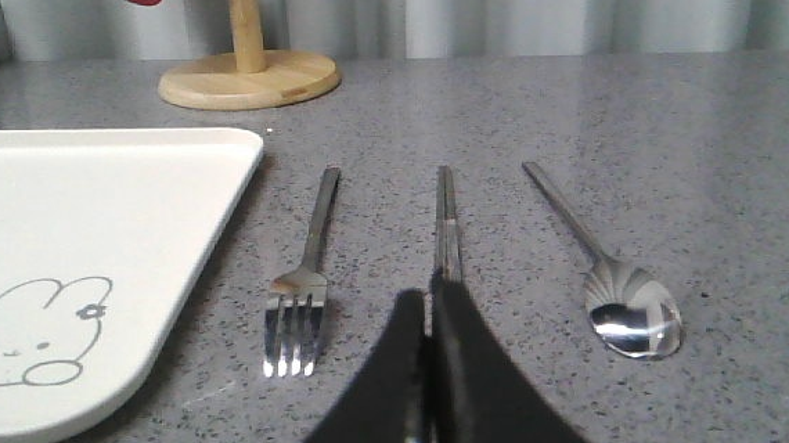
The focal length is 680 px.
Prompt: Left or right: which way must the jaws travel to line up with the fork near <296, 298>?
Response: Left.

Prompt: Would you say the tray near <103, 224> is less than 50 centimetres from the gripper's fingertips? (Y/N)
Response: Y.

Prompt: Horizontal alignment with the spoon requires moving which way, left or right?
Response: Right.

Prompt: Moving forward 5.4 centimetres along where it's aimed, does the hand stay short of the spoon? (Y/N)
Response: Y.

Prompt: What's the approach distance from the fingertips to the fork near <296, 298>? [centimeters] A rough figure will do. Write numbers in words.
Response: Thirteen centimetres.

